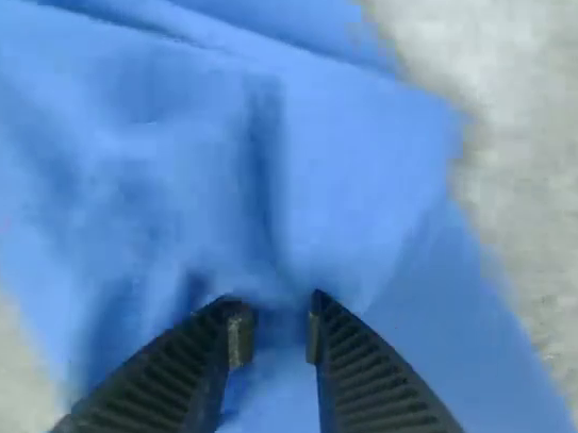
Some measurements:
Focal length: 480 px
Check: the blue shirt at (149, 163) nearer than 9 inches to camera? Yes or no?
Yes.
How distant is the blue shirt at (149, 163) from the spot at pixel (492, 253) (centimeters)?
Roughly 9.5 centimeters in a straight line.
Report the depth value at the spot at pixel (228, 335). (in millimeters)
Somewhere near 117 millimeters.
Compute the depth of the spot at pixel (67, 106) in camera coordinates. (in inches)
Estimated at 4.5 inches.
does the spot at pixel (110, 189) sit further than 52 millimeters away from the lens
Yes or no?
Yes.
